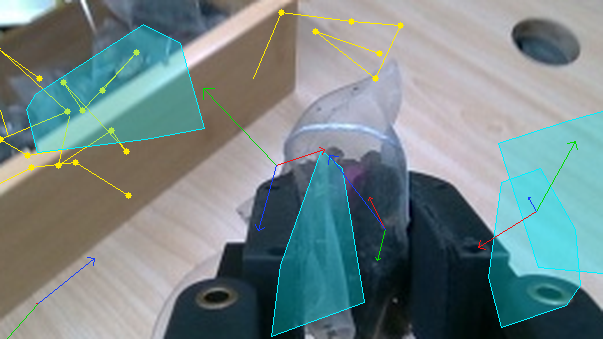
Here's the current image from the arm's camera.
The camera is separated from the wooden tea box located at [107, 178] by 24.1 cm.
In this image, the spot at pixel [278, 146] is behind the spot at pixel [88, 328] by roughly 6.3 cm.
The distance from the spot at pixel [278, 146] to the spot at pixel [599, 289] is 19.4 cm.
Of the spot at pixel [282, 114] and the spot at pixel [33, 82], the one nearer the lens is the spot at pixel [33, 82].
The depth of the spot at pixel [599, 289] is 26.3 cm.
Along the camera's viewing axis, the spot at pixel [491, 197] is 29.1 cm out.
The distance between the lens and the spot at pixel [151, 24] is 26.4 cm.
